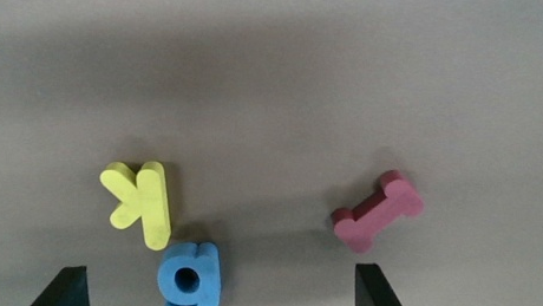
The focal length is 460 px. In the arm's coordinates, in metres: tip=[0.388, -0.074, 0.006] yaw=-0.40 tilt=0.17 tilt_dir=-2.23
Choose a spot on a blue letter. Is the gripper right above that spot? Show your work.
Blue letter: at (190, 282)
Going straight down, the gripper lands at: (224, 253)
Error right in the image ~ -0.014 m
Error up in the image ~ -0.013 m
Image right, in the arm's axes = (cos(yaw), sin(yaw)) = (cos(-0.40), sin(-0.40)) = (0.921, -0.389)
Image up, in the arm's axes = (-sin(yaw), cos(yaw)) = (0.389, 0.921)
Move = error right * image right + error up * image up = -0.014 * (0.921, -0.389) + (-0.013) * (0.389, 0.921) = (-0.018, -0.007) m
Goal = tip + move = (0.388, -0.074) + (-0.018, -0.007) = (0.370, -0.081) m
Length of the move = sqrt((-0.018)**2 + (-0.007)**2) = 0.019 m
Lined up (within 0.02 m)? 0.019 < 0.02, so yes
